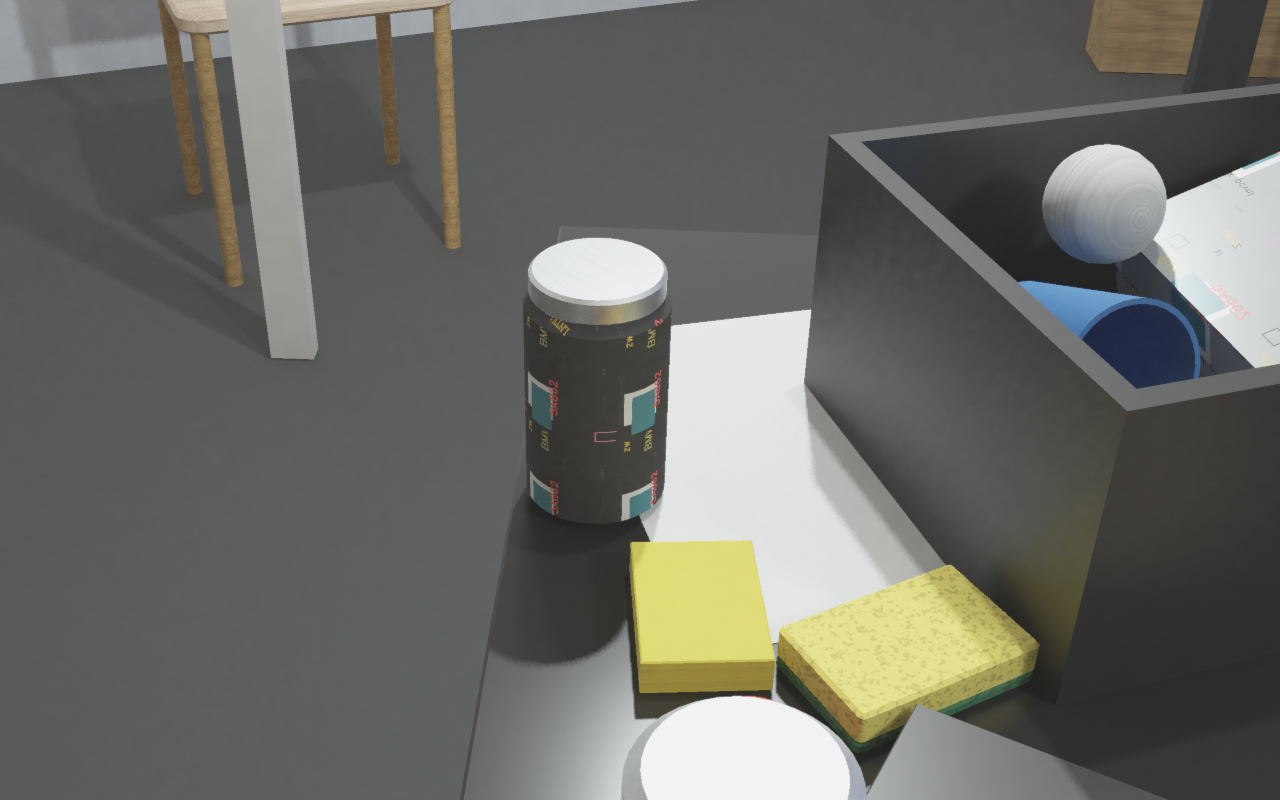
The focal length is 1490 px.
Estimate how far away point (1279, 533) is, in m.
0.70
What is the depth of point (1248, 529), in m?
0.69
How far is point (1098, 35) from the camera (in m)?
3.42
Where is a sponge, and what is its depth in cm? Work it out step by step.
Pixel: (904, 655)
Opposite edges: (805, 696), (1004, 612)
Apparent size = √((1004 − 805)² + (696 − 612)²) = 216 px
True size ≈ 11.0 cm
Distance from the camera = focal length × true size ÷ apparent size = 1490 × 11.0 ÷ 216 = 75.9 cm
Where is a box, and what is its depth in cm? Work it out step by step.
Pixel: (699, 617)
Opposite edges: (634, 617), (765, 614)
Apparent size = √((765 − 634)² + (617 − 614)²) = 131 px
True size ≈ 6.5 cm
Distance from the camera = focal length × true size ÷ apparent size = 1490 × 6.5 ÷ 131 = 73.9 cm
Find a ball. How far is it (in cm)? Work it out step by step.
Pixel: (1104, 204)
Opposite edges: (1060, 247), (1147, 160)
Apparent size = √((1147 − 1060)² + (247 − 160)²) = 123 px
True size ≈ 6.5 cm
Distance from the camera = focal length × true size ÷ apparent size = 1490 × 6.5 ÷ 123 = 78.7 cm
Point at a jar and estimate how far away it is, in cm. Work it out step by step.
Pixel: (596, 379)
Opposite edges: (597, 238), (597, 525)
Apparent size = 525 − 238 = 287 px
True size ≈ 15.6 cm
Distance from the camera = focal length × true size ÷ apparent size = 1490 × 15.6 ÷ 287 = 81.0 cm
